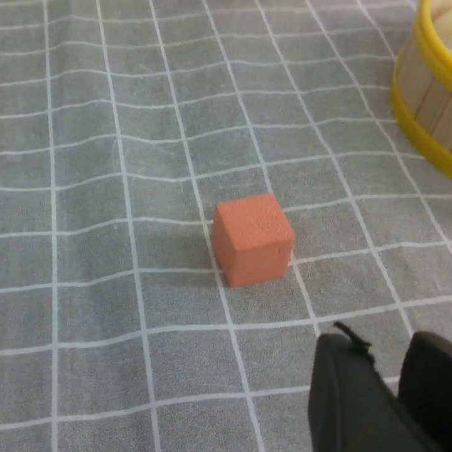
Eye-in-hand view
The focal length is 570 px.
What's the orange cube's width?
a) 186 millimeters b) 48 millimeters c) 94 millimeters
b
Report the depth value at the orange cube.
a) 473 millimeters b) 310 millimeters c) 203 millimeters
b
